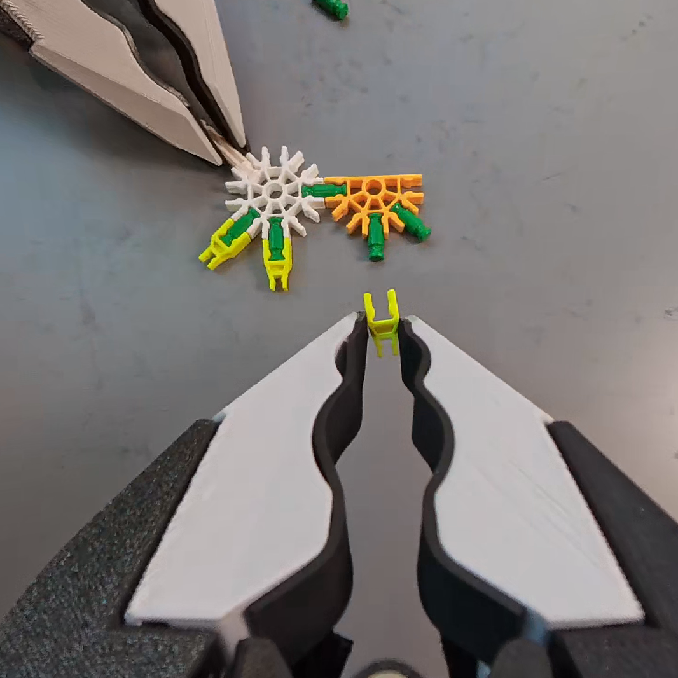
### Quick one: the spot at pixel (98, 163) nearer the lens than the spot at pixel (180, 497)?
No.

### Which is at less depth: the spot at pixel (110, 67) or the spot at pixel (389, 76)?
The spot at pixel (110, 67).

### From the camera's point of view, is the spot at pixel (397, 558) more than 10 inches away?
No.

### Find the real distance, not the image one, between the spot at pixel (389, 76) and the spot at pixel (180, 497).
7.7 inches.

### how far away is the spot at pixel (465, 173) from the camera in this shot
8.1 inches.

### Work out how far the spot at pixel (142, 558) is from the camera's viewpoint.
2.8 inches.

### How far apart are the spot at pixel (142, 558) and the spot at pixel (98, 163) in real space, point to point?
7.5 inches.

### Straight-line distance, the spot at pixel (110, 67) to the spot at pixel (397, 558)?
7.4 inches.

